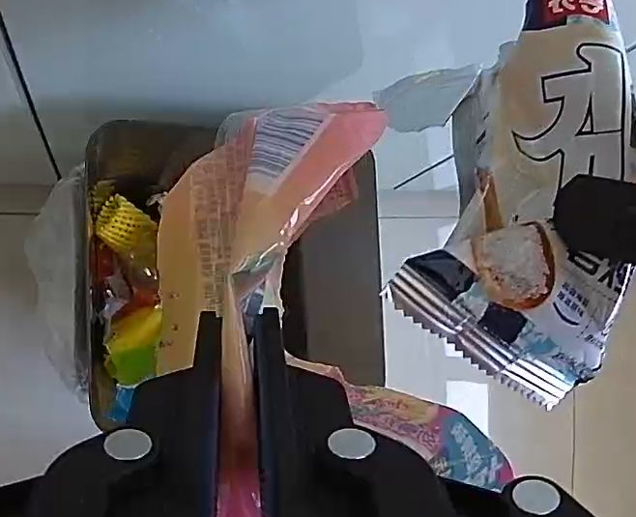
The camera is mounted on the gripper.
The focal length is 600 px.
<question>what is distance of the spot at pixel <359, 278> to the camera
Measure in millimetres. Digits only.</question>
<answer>416</answer>
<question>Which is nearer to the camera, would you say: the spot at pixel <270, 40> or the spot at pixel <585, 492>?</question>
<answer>spot at pixel <270, 40></answer>
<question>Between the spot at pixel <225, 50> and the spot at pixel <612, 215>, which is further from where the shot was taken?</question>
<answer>spot at pixel <225, 50></answer>
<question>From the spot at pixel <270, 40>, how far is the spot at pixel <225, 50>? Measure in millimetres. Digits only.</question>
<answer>27</answer>
